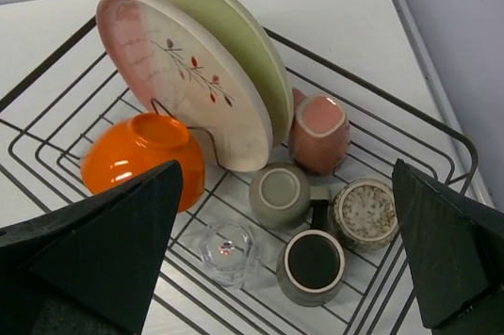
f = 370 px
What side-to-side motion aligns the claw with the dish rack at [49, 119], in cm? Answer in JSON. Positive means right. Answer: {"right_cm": -31.0}
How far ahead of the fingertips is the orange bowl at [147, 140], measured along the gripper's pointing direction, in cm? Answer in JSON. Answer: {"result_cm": 11.4}
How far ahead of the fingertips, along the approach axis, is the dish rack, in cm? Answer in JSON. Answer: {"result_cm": 21.7}
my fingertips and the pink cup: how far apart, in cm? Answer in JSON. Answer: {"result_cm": 18.3}
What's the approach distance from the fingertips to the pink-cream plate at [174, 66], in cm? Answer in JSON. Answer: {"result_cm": 16.8}
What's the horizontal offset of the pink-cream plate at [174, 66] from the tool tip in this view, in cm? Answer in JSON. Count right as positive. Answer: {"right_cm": -10.6}
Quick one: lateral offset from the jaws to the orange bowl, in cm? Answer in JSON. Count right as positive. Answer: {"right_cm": -12.8}
